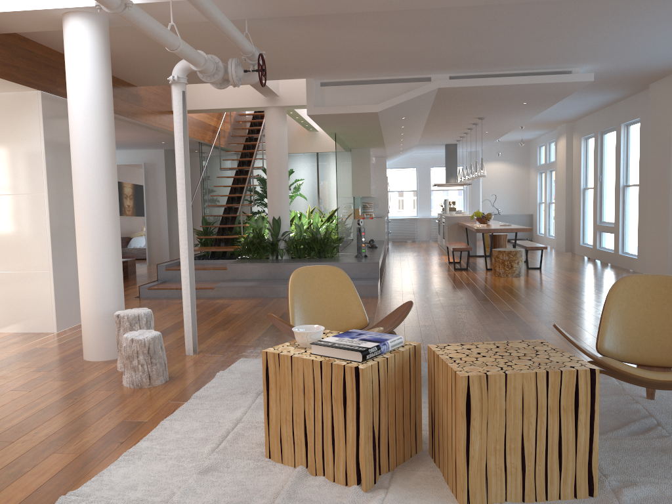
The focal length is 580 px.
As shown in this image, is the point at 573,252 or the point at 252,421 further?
the point at 573,252

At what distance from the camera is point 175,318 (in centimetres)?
612

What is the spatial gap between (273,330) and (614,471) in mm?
3450

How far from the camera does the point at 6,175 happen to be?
18.0 ft

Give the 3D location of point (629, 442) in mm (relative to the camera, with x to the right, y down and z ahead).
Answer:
(1377, 896, 2735)

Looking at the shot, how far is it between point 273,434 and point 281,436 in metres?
0.04

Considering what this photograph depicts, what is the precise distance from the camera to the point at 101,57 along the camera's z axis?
14.4 feet

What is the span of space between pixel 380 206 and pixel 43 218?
32.3ft

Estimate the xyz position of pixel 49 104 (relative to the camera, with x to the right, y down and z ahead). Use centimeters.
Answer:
(-272, -140, 552)

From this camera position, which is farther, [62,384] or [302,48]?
[302,48]

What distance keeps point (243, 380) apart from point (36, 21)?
3189mm

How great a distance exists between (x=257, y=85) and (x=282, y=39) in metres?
2.15

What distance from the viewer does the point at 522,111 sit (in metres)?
9.17

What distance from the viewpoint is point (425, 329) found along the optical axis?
5332 millimetres

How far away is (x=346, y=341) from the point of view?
256 cm

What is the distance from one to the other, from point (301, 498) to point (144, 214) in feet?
34.4

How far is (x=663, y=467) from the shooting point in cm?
251

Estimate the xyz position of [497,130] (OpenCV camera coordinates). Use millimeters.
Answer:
(3241, -2426, 11661)

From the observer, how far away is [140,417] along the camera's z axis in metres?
3.28

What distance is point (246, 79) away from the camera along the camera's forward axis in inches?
195

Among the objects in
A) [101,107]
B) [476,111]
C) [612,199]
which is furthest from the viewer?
[612,199]

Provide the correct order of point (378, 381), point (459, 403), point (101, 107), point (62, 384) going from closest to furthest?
point (459, 403)
point (378, 381)
point (62, 384)
point (101, 107)

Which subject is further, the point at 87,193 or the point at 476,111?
the point at 476,111
